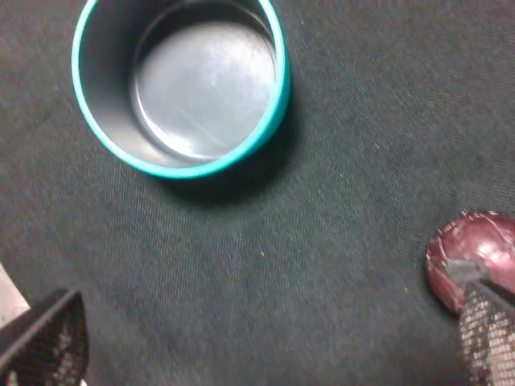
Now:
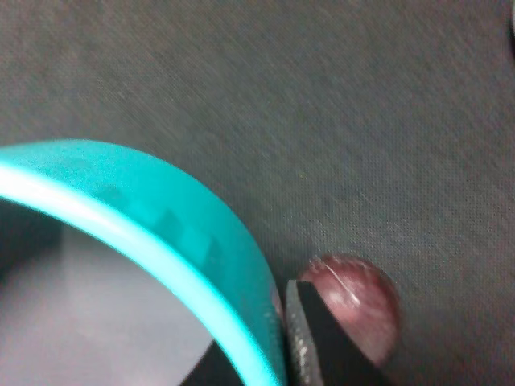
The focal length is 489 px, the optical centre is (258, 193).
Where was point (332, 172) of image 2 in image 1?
[495, 136]
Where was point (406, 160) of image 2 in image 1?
out of view
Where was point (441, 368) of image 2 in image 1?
out of view
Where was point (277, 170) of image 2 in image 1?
[440, 125]
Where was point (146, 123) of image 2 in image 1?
[325, 60]
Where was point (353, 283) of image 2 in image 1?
[513, 235]
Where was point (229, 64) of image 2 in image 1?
[418, 17]
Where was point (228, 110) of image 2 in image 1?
[405, 60]
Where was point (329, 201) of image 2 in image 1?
[485, 164]
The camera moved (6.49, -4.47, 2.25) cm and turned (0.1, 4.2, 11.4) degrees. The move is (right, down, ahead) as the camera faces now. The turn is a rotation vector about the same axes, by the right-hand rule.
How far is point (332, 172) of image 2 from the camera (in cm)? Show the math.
Same point in image 1: (495, 136)
Lens distortion: small
With the camera's turn undone = (495, 136) rotated by (-0.1, -4.2, -11.4) degrees = (437, 98)
Parallax in x = 437 - 332 = 105 px
Pixels from centre = 437 - 258 = 179 px
Depth = (focal length * move right - pixels from centre * move ahead) / parallax = (489 * 6.49 - 179 * 2.25) / 105 = (3173.61 - 402.75) / 105 = 2770.86 / 105 = 26.4 cm
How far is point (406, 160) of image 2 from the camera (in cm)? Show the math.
Same point in image 1: out of view, so can't triangulate
Depth ≈ 26.8 cm
